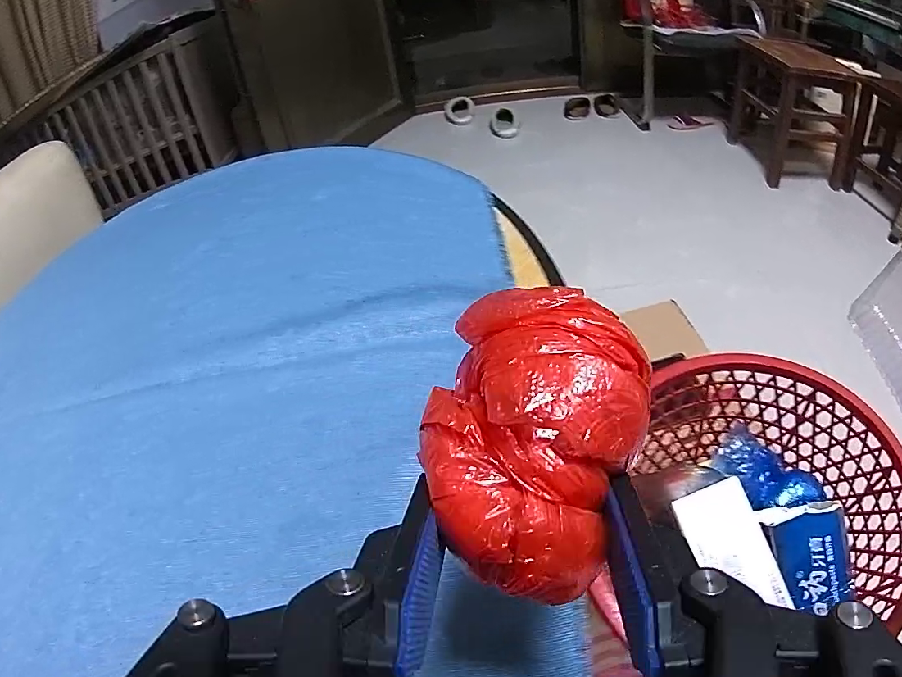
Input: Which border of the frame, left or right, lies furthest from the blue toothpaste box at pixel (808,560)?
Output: left
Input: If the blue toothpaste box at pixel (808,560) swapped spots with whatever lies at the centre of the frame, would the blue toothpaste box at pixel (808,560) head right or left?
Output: left
